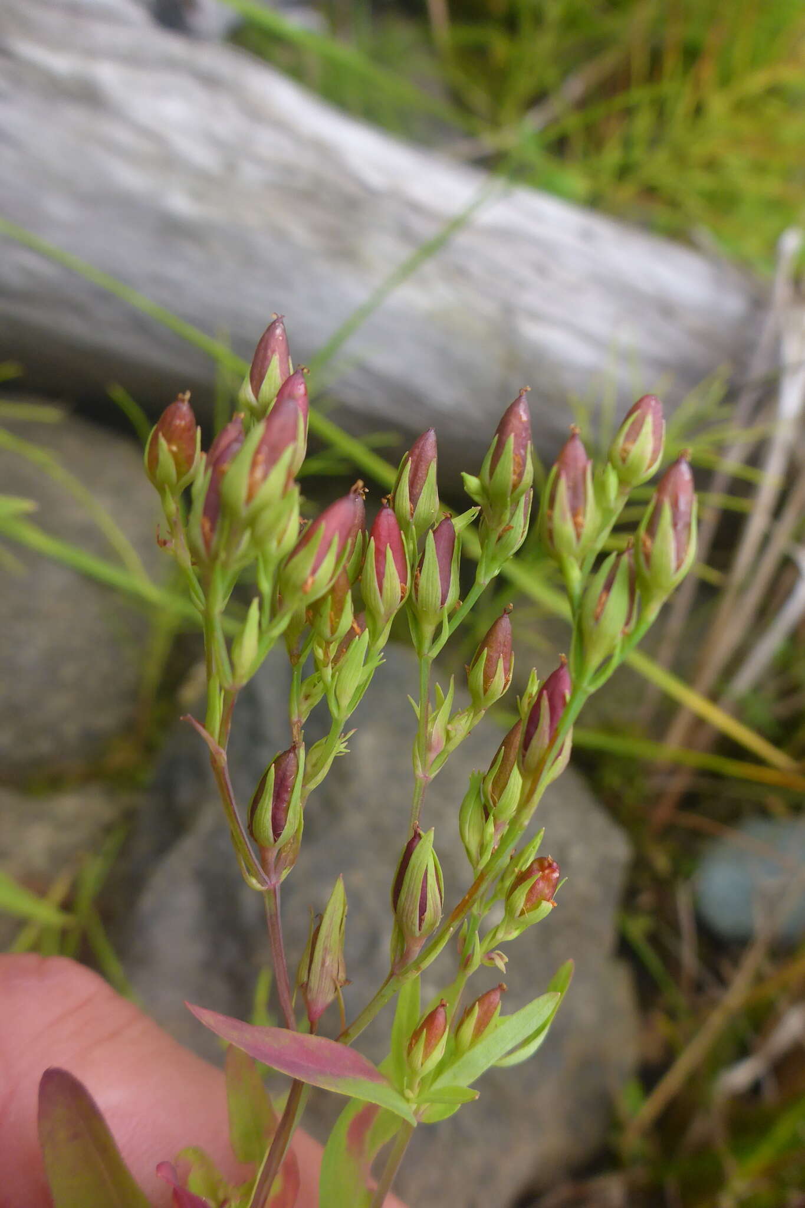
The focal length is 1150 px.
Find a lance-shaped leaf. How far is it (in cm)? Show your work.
Position in the image: (309, 1061)
Edges: (189, 1008), (413, 1114)
Size in the image = sqrt((413 - 189)**2 + (1114 - 1008)**2) = 248 px
Physical size ~ 1.6 cm
Distance from the camera = focal length * physical size / size in the image = 1150 * 1.6 / 248 = 7.4 cm
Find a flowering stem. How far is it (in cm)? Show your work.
Position in the image: (480, 879)
Edges: (348, 1044), (589, 689)
Size in the image = sqrt((589 - 348)**2 + (1044 - 689)**2) = 429 px
Physical size ~ 2.8 cm
Distance from the camera = focal length * physical size / size in the image = 1150 * 2.8 / 429 = 7.5 cm
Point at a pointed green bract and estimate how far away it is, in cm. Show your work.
Position in the image: (498, 1043)
Edges: (433, 1090), (558, 994)
Size in the image = sqrt((558 - 433)**2 + (1090 - 994)**2) = 158 px
Physical size ~ 1.1 cm
Distance from the camera = focal length * physical size / size in the image = 1150 * 1.1 / 158 = 8.0 cm
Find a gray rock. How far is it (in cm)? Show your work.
Position in the image: (367, 846)
Edges: (164, 768), (613, 1087)
Size in the image = sqrt((613 - 164)**2 + (1087 - 768)**2) = 551 px
Physical size ~ 9.5 cm
Distance from the camera = focal length * physical size / size in the image = 1150 * 9.5 / 551 = 19.8 cm
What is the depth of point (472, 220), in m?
0.264
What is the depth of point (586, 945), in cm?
21.5
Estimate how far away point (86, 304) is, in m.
0.257
